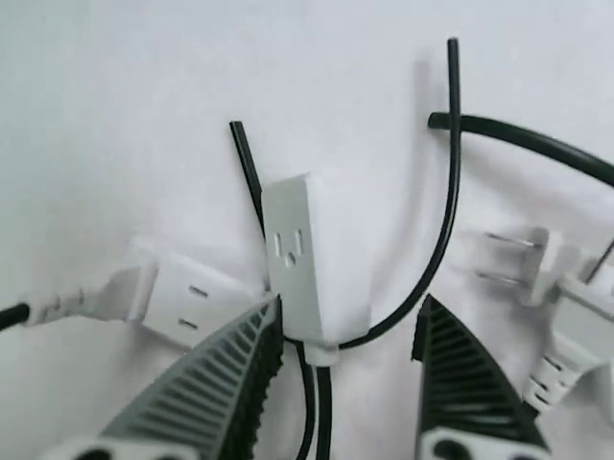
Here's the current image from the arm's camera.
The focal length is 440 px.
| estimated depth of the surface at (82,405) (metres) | 0.16 |
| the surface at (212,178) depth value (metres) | 0.13 |
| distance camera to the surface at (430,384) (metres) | 0.10 |
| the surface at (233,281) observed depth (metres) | 0.14 |
